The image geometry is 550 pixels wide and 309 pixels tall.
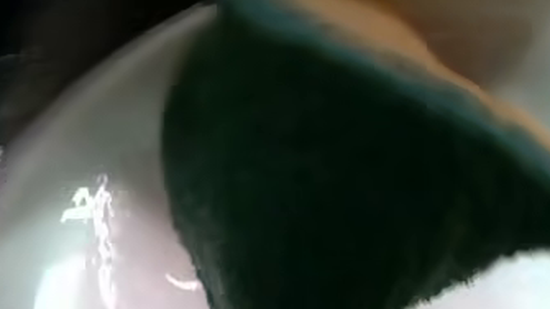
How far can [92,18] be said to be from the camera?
9.7cm

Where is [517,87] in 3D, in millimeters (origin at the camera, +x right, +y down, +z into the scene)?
(48, -13, 105)

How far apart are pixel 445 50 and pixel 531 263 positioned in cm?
5.0

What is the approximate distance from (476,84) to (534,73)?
0.011 m

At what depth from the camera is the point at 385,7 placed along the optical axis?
0.100 meters

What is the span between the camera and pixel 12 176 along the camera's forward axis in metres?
0.109

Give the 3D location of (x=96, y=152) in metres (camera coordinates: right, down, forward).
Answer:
(-0.036, 0.000, 0.109)

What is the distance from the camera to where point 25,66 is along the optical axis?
0.324ft

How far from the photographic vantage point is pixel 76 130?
4.20 inches

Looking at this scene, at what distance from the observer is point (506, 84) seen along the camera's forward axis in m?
0.105

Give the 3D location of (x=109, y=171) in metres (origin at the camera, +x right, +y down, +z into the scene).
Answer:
(-0.034, 0.004, 0.110)

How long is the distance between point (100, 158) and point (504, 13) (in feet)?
0.275

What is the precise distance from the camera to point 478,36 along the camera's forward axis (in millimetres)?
103

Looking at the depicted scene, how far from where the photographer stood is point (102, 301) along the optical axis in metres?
0.117

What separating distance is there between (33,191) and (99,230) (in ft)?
0.052

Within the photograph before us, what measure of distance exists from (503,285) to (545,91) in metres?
0.042

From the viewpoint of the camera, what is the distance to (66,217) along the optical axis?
0.113 m
